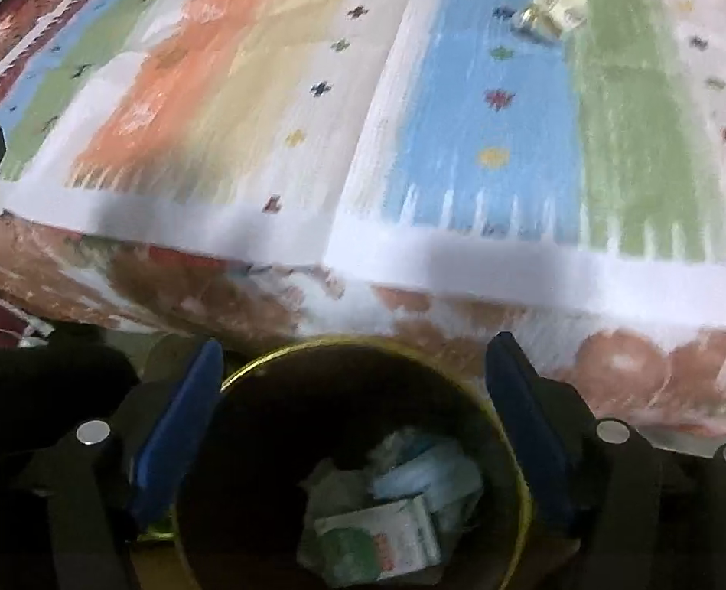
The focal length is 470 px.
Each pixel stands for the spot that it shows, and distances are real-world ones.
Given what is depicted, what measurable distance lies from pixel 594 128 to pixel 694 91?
0.364ft

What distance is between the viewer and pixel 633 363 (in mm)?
261

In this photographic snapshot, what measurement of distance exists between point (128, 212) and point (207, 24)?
24.7cm

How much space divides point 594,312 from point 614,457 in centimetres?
19.9

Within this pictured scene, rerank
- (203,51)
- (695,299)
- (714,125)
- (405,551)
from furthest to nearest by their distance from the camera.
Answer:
1. (203,51)
2. (405,551)
3. (714,125)
4. (695,299)

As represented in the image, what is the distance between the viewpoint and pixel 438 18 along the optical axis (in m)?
0.357

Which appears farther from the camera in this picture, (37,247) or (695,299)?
(37,247)

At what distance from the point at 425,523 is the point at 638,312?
0.263 metres

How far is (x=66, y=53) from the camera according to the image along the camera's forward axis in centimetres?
49.3

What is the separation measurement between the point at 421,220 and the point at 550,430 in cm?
21.0

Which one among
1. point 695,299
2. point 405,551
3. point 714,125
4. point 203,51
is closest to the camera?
point 695,299

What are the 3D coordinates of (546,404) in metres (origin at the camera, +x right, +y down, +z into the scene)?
(0.036, 0.023, 0.087)

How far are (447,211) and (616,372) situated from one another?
15.4 centimetres

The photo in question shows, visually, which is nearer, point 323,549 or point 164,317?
point 323,549

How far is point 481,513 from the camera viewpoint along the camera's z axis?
0.376m

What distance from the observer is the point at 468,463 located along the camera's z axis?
0.401 meters

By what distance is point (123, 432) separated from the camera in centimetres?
8.0

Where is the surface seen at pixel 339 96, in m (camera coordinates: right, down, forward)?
(-0.018, -0.151, 0.337)

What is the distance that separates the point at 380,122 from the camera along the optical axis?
31.5 centimetres

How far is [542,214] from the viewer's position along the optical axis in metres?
0.264

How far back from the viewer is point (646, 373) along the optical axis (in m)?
0.264

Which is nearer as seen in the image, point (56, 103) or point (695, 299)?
point (695, 299)

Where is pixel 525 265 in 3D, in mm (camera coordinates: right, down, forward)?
(93, -15, 259)
